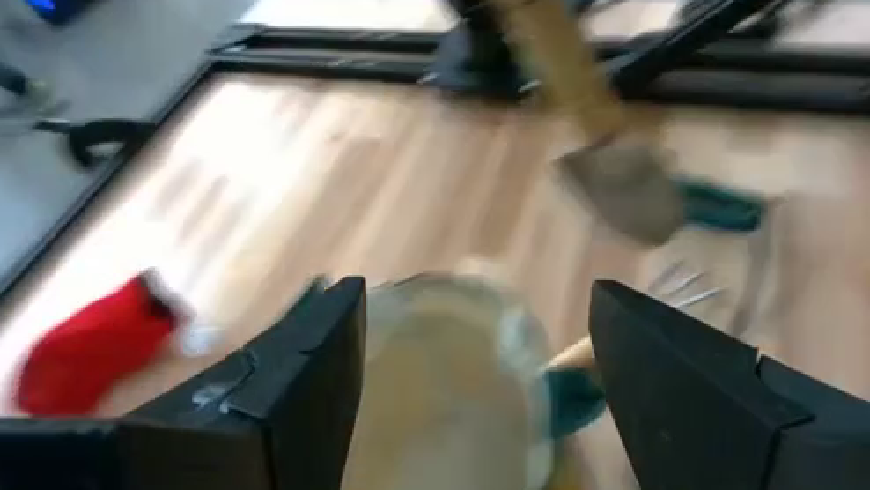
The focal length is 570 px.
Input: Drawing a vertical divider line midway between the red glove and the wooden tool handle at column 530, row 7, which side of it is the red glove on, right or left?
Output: left
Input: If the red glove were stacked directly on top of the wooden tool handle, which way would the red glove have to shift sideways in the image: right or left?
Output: right
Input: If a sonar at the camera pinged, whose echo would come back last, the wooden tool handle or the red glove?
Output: the red glove
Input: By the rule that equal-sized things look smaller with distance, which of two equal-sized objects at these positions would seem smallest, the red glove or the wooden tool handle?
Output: the red glove
